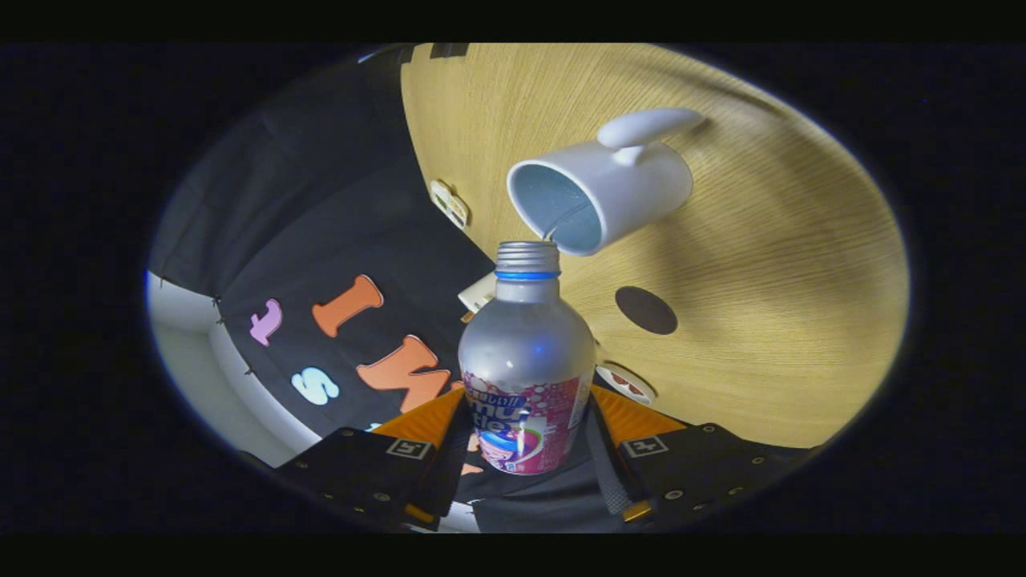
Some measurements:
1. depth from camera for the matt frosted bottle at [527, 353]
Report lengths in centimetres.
roughly 9.3 centimetres
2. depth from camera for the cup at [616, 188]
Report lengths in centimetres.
roughly 10.9 centimetres
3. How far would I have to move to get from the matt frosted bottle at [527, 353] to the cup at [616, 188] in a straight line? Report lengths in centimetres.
roughly 9.5 centimetres
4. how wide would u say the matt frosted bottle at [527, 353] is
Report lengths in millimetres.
roughly 58 millimetres
